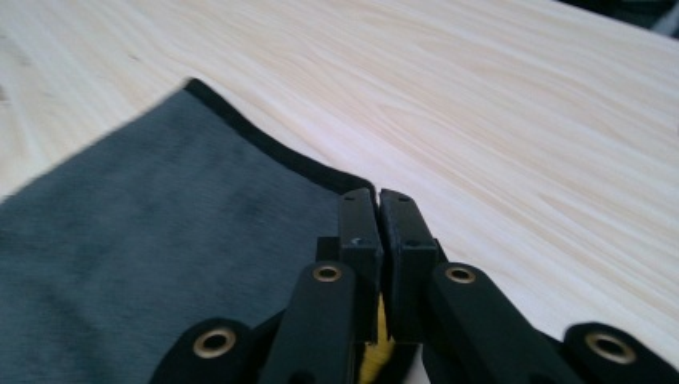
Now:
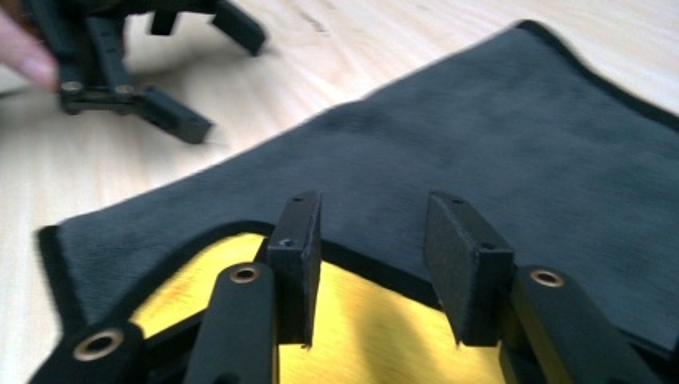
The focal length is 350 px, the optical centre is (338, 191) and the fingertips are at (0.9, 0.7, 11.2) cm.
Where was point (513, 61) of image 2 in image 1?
[176, 128]
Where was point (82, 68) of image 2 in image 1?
out of view
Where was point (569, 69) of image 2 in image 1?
[229, 130]
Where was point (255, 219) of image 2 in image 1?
out of view
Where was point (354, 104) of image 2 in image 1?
out of view
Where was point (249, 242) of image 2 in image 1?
out of view
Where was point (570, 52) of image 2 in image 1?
[235, 109]
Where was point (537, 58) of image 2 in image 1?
[199, 121]
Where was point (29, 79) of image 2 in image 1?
out of view
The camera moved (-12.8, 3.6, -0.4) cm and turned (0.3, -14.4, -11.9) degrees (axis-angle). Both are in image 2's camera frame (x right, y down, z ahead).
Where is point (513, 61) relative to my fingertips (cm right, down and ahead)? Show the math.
Same point in image 1: (176, 128)
Lens distortion: small
Corrected for the turn = (176, 128) rotated by (-0.3, 14.4, 11.9) degrees = (288, 113)
Parallax in x = 288 - 513 = -225 px
Pixels from centre = 288 - 338 = -50 px
Depth = (focal length × move right - pixels from centre × move ahead) / parallax = (350 × (-12.8) - (-50) × (-0.4)) / (-225) = (-4480 - 20) / (-225) = -4500 / (-225) = 20.0 cm
Right of the camera = (x - centre x) × depth / focal length = (513 - 338) × 20.0 / 350 = 10.0 cm
Down from the camera = (y - centre y) × depth / focal length = (61 - 191) × 20.0 / 350 = -7.4 cm
Offset = (right, down, depth) - fingertips = (10.0, -7.4, 20.0) - (0.9, 0.7, 11.2) = (9.1, -8.1, 8.8) cm
Is that point where the fingertips would close? no
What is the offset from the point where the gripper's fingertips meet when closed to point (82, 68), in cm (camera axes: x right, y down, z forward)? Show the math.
Same point in image 1: out of view, so can't triangulate
Depth by eye ≈ 18.0 cm
Right of the camera ≈ -13.4 cm
Down from the camera ≈ -6.5 cm
Offset = (right, down, depth) - fingertips = (-13.4, -6.5, 18.0) - (0.9, 0.7, 11.2) = (-14.3, -7.2, 6.8) cm
Is that point where the fingertips would close? no
